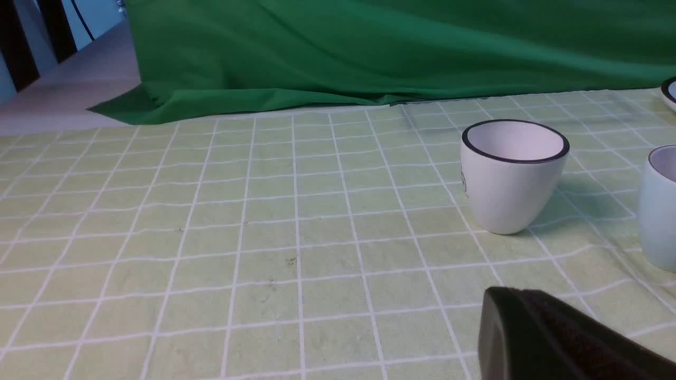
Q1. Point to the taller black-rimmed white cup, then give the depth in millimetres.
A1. x=512, y=174, 335 mm

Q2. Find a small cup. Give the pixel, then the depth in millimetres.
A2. x=660, y=206, 316 mm

